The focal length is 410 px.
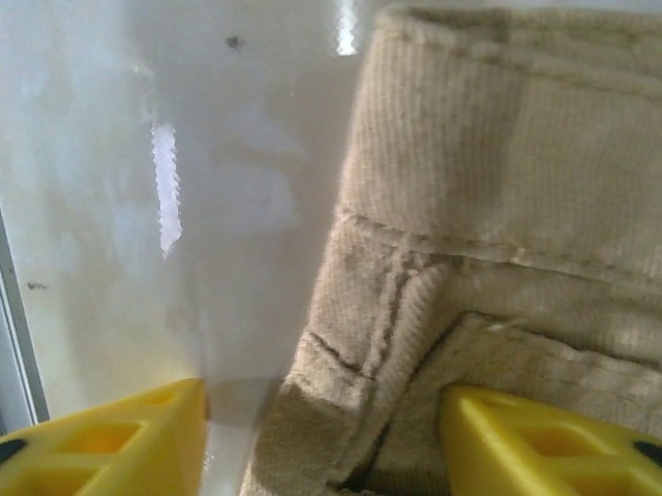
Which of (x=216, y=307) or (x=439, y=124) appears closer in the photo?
(x=439, y=124)

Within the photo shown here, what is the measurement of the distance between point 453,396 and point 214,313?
54 mm

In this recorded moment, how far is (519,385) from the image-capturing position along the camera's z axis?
8.1 centimetres

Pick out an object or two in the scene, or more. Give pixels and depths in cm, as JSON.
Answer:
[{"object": "trousers", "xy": [497, 186], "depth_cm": 7.0}]

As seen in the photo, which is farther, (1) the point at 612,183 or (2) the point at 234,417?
(2) the point at 234,417

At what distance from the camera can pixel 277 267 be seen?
8.5 cm

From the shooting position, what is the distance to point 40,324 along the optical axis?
92 mm

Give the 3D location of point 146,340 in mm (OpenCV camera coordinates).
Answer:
(-40, 20, 92)

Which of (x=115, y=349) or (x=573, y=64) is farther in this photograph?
(x=115, y=349)

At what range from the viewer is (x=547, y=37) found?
63mm

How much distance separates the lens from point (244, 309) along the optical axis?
8.8 centimetres

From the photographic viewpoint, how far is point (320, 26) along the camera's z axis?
0.229 feet

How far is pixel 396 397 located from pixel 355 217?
0.038 meters

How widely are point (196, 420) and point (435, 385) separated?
5.0 cm

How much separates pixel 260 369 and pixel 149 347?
2.6 centimetres

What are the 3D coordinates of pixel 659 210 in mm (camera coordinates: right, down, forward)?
(56, -7, 67)

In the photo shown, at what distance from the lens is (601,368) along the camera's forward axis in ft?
0.249

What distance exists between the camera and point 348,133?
76mm
